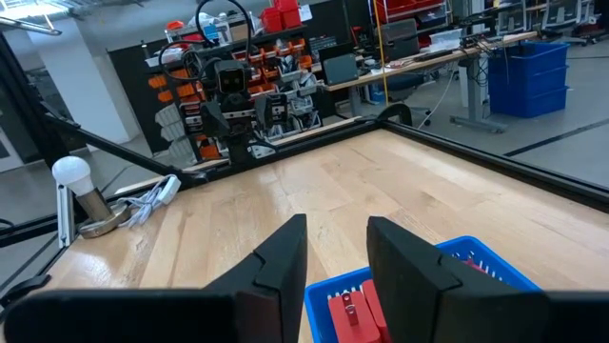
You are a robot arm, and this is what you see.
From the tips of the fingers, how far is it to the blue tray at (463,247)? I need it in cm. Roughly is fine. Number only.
19

